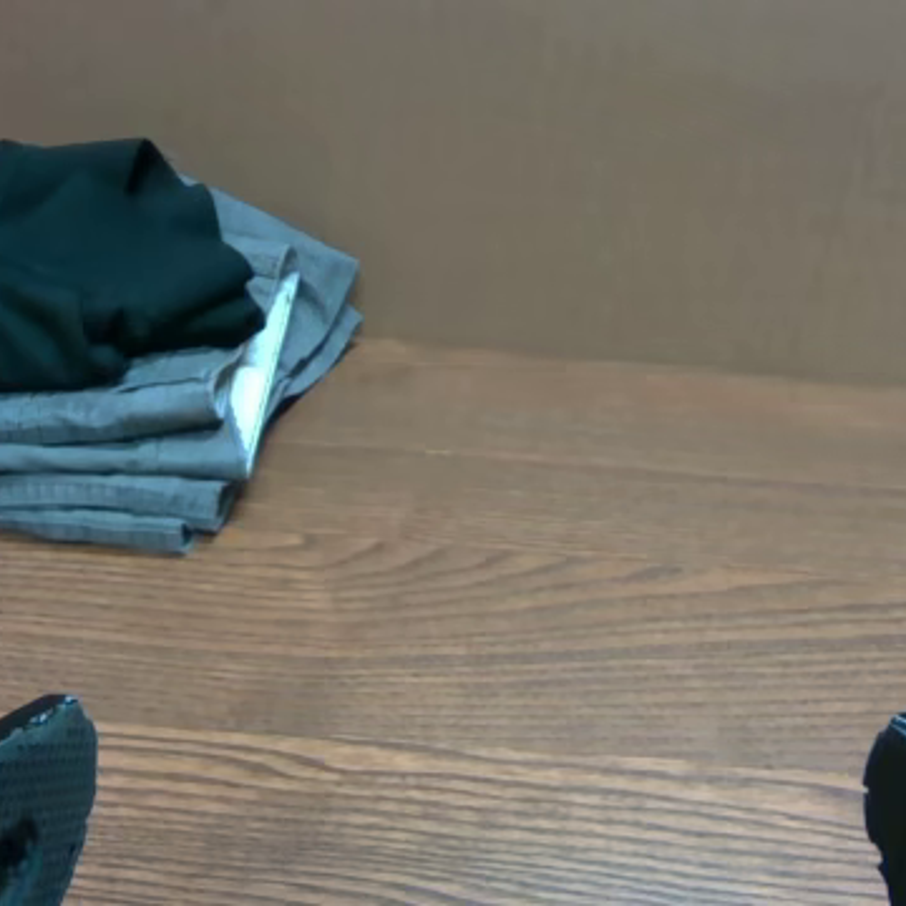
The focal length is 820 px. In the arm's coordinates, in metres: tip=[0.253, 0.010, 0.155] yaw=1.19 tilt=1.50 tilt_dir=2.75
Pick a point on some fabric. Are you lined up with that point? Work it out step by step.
Fabric: pixel (36, 268)
Where the gripper would land, going straight down: below the image
Error right in the image ≈ -0.220 m
Error up in the image ≈ 0.333 m
Image right, in the arm's axes = (cos(yaw), sin(yaw)) = (cos(1.19), sin(1.19)) = (0.372, 0.928)
Image up, in the arm's axes = (-sin(yaw), cos(yaw)) = (-0.928, 0.372)
Move = error right × image right + error up × image up = -0.220 × (0.372, 0.928) + 0.333 × (-0.928, 0.372) = (-0.391, -0.080) m
Goal = tip + move = (0.253, 0.010) + (-0.391, -0.080) = (-0.138, -0.070) m
Length of the move = √((-0.391)² + (-0.080)²) = 0.399 m
Lined up (within 0.02 m)? 0.399 ≥ 0.02, so no
